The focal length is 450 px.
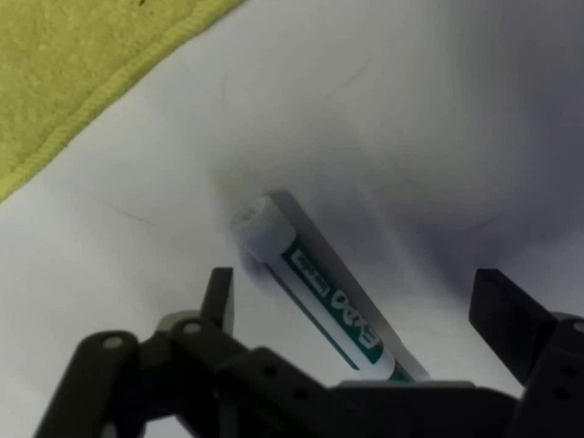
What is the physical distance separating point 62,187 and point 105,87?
42 millimetres

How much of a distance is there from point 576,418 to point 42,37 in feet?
0.539

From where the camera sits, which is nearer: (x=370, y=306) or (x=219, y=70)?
(x=219, y=70)

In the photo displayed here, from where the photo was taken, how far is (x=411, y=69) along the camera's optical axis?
147mm

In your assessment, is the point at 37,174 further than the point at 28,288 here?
No

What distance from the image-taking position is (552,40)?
5.72 inches

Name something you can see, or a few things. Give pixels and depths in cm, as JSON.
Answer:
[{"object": "yellow towel", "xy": [0, 109], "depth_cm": 14.2}]

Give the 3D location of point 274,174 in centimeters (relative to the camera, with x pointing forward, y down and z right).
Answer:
(16.0, -1.6, -0.6)

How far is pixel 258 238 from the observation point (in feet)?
0.493

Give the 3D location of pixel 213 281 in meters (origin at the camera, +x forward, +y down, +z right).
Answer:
(0.142, 0.020, -0.025)

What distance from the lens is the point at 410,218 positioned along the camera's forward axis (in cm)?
17.0

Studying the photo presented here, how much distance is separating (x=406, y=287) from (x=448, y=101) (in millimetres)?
74

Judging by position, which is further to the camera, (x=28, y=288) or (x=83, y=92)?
(x=28, y=288)

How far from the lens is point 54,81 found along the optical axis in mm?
140

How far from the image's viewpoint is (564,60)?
14.8 cm

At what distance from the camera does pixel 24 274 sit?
17.2 cm

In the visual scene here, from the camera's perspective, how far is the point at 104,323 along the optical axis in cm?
18.5

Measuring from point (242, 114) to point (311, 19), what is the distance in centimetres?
3.7
